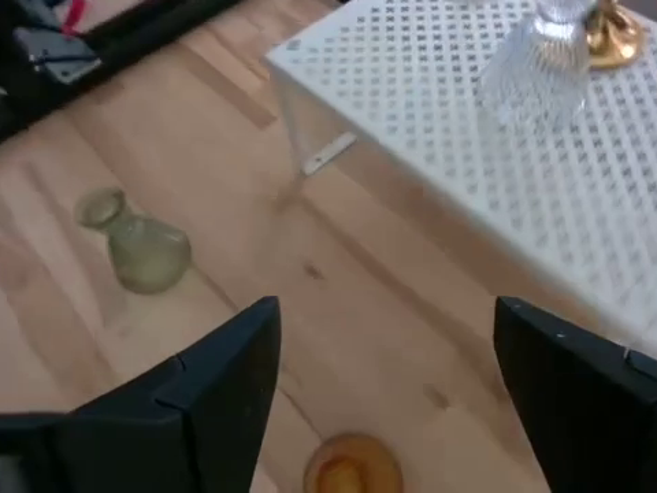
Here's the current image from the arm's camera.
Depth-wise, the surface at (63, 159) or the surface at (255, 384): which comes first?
The surface at (255, 384) is in front.
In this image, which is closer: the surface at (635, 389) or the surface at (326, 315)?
Looks like the surface at (635, 389).
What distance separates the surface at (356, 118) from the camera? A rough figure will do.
Estimated at 288 millimeters.
